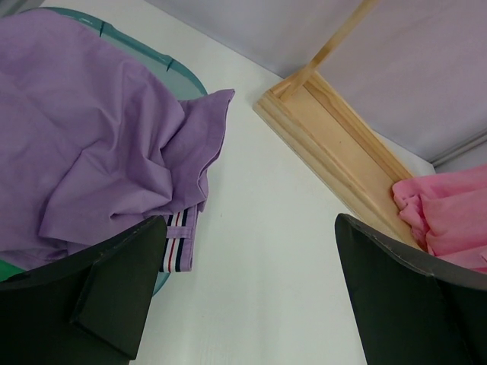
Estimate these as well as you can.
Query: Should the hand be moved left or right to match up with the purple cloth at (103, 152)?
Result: left
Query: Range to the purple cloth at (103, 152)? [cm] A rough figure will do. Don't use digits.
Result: thirty-one centimetres
